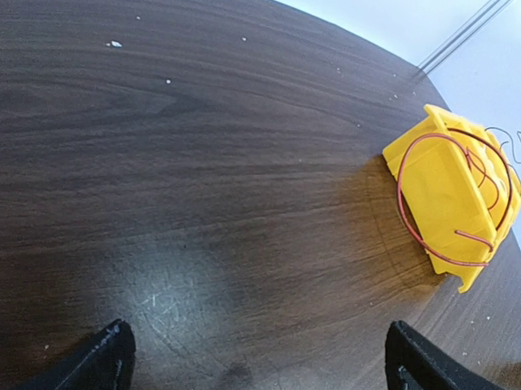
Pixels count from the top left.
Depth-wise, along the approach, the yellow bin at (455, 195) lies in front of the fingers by 15.7 cm.
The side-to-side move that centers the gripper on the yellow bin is 18.3 cm right.
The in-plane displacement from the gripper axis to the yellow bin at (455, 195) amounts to 18.3 cm right and 2.4 cm down.
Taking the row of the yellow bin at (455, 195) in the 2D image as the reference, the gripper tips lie below it.
